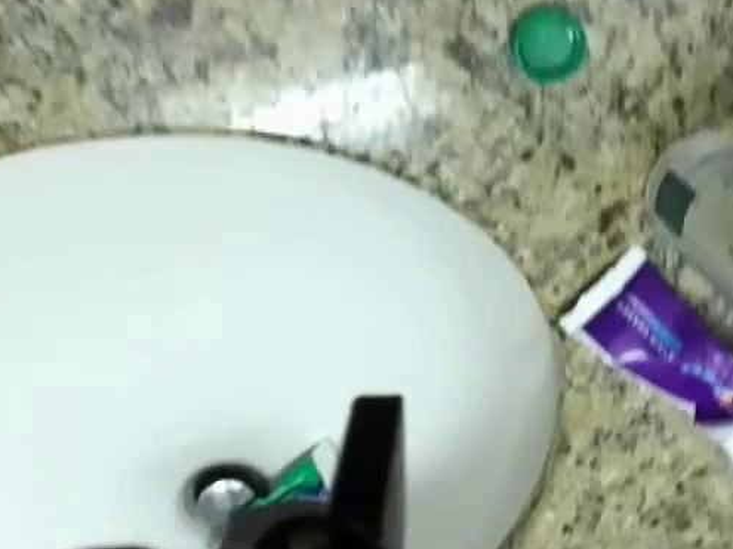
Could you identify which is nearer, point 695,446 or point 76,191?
point 76,191

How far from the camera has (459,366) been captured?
526 millimetres

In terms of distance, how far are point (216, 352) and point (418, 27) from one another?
0.178 m

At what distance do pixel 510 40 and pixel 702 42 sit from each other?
0.286 ft

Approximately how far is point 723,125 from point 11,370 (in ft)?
1.114

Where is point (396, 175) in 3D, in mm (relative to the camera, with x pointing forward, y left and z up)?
(472, -13, 43)

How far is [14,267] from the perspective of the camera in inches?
18.87

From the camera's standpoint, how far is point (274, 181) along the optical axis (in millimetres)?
466

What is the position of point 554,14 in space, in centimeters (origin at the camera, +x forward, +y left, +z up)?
(44.3, -7.7, 10.7)

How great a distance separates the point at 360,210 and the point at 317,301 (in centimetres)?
5.2

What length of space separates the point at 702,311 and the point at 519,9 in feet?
0.562

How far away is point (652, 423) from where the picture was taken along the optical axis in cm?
55.2

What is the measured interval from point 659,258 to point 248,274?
0.187m

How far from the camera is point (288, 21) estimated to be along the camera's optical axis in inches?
17.26

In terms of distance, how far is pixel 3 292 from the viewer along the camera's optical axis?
0.487 metres

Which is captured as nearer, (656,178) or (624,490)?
(656,178)

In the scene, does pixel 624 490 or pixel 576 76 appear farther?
pixel 624 490

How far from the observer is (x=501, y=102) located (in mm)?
464

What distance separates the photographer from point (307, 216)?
47.4 cm

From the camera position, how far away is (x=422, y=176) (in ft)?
1.552

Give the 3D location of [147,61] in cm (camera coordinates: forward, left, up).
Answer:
(44.0, 8.4, 8.3)
